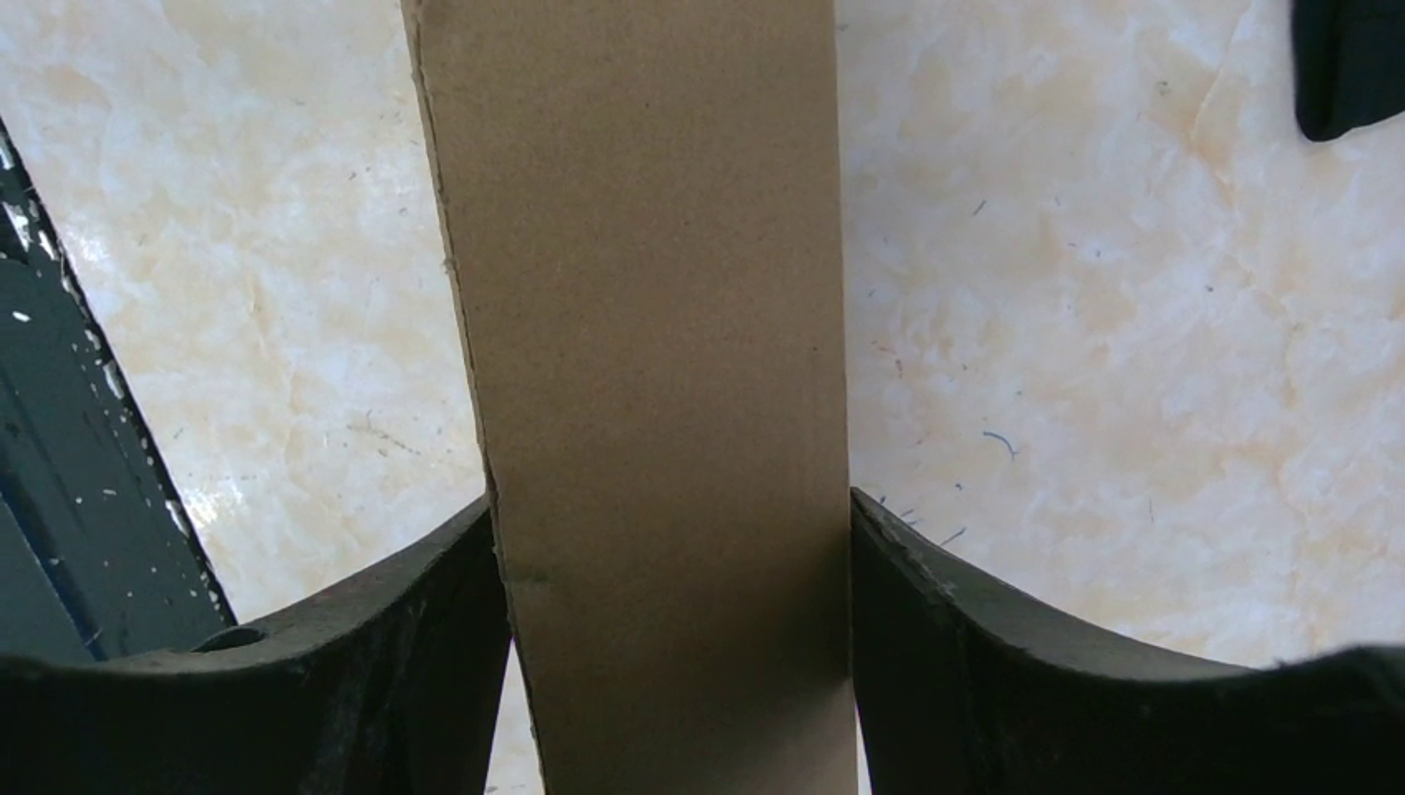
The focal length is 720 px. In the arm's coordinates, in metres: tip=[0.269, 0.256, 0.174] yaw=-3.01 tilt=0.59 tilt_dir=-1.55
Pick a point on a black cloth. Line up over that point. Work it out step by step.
Black cloth: pixel (1349, 32)
Spot straight below the gripper: (684, 500)
Gap right in the image ~ 0.257 m
Gap up in the image ~ 0.123 m
Image right, in the arm's axes = (cos(yaw), sin(yaw)) = (cos(-3.01), sin(-3.01)) = (-0.991, -0.131)
Image up, in the arm's axes = (-sin(yaw), cos(yaw)) = (0.131, -0.991)
Move = gap right * image right + gap up * image up = 0.257 * (-0.991, -0.131) + 0.123 * (0.131, -0.991) = (-0.239, -0.156) m
New position = tip + move = (0.269, 0.256) + (-0.239, -0.156) = (0.030, 0.100) m
Distance to move = sqrt((-0.239)**2 + (-0.156)**2) = 0.285 m
Lined up before moving (within 0.02 m)? 0.285 >= 0.02, so no
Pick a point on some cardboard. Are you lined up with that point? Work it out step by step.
Cardboard: pixel (632, 125)
Spot straight below the gripper: (684, 500)
Gap right in the image ~ -0.009 m
Gap up in the image ~ 0.070 m
Image right, in the arm's axes = (cos(yaw), sin(yaw)) = (cos(-3.01), sin(-3.01)) = (-0.991, -0.131)
Image up, in the arm's axes = (-sin(yaw), cos(yaw)) = (0.131, -0.991)
Move = gap right * image right + gap up * image up = -0.009 * (-0.991, -0.131) + 0.070 * (0.131, -0.991) = (0.018, -0.068) m
New position = tip + move = (0.269, 0.256) + (0.018, -0.068) = (0.287, 0.188) m
Distance to move = sqrt(0.018**2 + (-0.068)**2) = 0.070 m
Lined up (within 0.02 m)? 0.070 >= 0.02, so no
